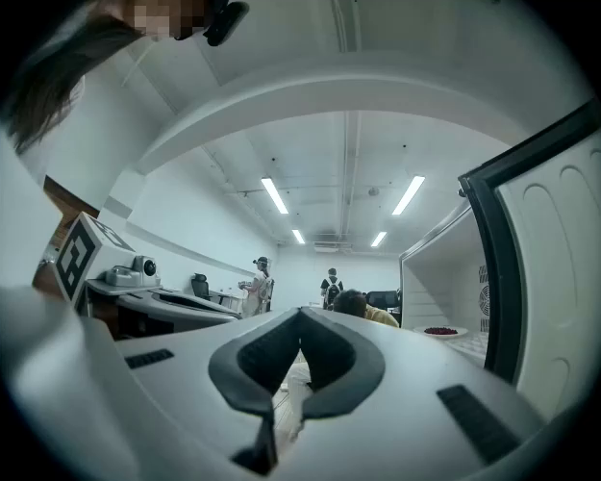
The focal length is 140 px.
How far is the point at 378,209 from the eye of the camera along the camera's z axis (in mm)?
3800

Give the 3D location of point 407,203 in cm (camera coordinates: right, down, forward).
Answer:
(207.8, -71.5, 240.2)

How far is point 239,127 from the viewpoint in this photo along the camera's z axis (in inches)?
34.63

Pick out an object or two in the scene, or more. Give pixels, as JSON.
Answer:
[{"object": "plate", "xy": [438, 332]}]

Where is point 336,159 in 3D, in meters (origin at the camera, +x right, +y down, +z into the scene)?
(0.665, -1.520, 2.459)

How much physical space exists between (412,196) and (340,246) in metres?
3.235

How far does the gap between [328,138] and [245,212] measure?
9.722 feet

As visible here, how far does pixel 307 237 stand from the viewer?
5.464 metres

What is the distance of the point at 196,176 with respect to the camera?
94.03 inches

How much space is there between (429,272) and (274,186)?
2592 mm

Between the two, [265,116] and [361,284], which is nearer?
[265,116]

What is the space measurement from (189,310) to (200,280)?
3.042m

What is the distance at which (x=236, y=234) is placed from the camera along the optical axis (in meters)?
3.659

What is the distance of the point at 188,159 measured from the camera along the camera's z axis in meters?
2.151

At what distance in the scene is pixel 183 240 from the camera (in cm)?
222.2

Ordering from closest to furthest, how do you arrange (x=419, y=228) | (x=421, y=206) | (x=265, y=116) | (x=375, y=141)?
(x=265, y=116) → (x=375, y=141) → (x=421, y=206) → (x=419, y=228)

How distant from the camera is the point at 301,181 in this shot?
10.194ft
